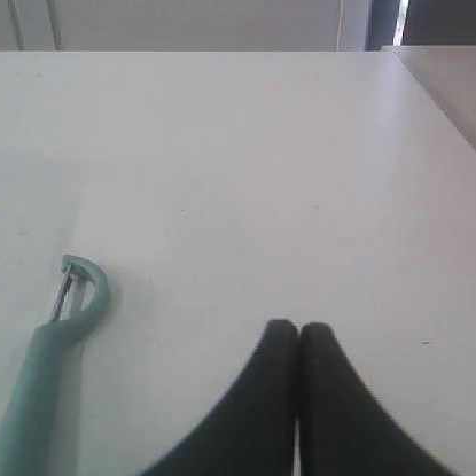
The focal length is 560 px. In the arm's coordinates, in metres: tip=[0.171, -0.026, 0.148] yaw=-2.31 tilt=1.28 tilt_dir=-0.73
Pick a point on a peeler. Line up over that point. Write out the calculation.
Peeler: pixel (43, 379)
Going straight down, the gripper lands: below the image
Gap right in the image: about -0.120 m
Gap up in the image: about 0.093 m
Image right, in the arm's axes = (cos(yaw), sin(yaw)) = (cos(-2.31), sin(-2.31)) = (-0.674, -0.739)
Image up, in the arm's axes = (-sin(yaw), cos(yaw)) = (0.739, -0.674)
Move = gap right * image right + gap up * image up = -0.120 * (-0.674, -0.739) + 0.093 * (0.739, -0.674) = (0.150, 0.026) m
Goal = tip + move = (0.171, -0.026) + (0.150, 0.026) = (0.321, 0.000) m
Distance to move = sqrt(0.150^2 + 0.026^2) = 0.152 m
Lined up before moving (within 0.02 m)? 0.152 >= 0.02, so no
